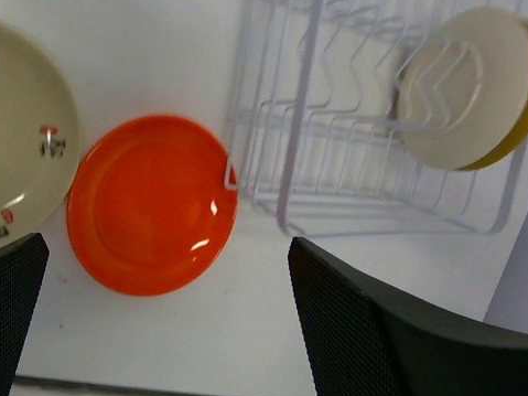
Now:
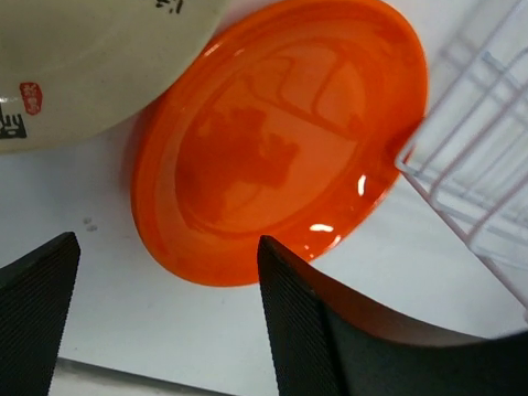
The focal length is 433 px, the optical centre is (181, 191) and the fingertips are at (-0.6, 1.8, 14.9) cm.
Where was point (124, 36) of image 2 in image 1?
[41, 175]
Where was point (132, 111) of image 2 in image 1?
[55, 207]
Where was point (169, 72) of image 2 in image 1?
[66, 183]
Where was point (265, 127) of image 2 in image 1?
[137, 194]
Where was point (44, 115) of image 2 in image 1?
[15, 222]
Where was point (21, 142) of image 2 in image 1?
[7, 237]
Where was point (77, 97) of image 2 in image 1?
[28, 209]
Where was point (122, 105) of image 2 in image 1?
[50, 205]
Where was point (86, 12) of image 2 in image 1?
[21, 171]
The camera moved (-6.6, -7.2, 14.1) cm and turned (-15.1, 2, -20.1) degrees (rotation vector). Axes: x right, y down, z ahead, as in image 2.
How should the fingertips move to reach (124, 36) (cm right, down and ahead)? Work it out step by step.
Same point in image 1: (41, 175)
Lens distortion: small
Corrected for the turn = (41, 175) rotated by (15.1, -2, 20.1) degrees = (51, 3)
Shift in x = 51 - 124 = -73 px
Pixels from centre = 51 - 181 = -130 px
Depth = (focal length · move right - pixels from centre · move ahead) / shift = (433 · (-6.6) - (-130) · 14.1) / (-73) = (-2857.8 - (-1833)) / (-73) = -1024.8 / (-73) = 14.0 cm
Right of the camera = (x - centre x) · depth / focal length = (124 - 181) · 14.0 / 433 = -1.8 cm
Down from the camera = (y - centre y) · depth / focal length = (36 - 191) · 14.0 / 433 = -5.0 cm
Offset = (right, down, depth) - fingertips = (-1.8, -5.0, 14.0) - (-0.6, 1.8, 14.9) = (-1.2, -6.8, -0.9) cm
Between the fingers? no
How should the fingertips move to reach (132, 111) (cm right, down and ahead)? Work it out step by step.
Same point in image 1: (55, 207)
Lens distortion: small
Corrected for the turn = (55, 207) rotated by (15.1, -2, 20.1) degrees = (56, 43)
Shift in x = 56 - 132 = -76 px
Pixels from centre = 56 - 181 = -125 px
Depth = (focal length · move right - pixels from centre · move ahead) / shift = (433 · (-6.6) - (-125) · 14.1) / (-76) = (-2857.8 - (-1762.5)) / (-76) = -1095.3 / (-76) = 14.4 cm
Right of the camera = (x - centre x) · depth / focal length = (132 - 181) · 14.4 / 433 = -1.6 cm
Down from the camera = (y - centre y) · depth / focal length = (111 - 191) · 14.4 / 433 = -2.7 cm
Offset = (right, down, depth) - fingertips = (-1.6, -2.7, 14.4) - (-0.6, 1.8, 14.9) = (-1.0, -4.5, -0.5) cm
Between the fingers? no
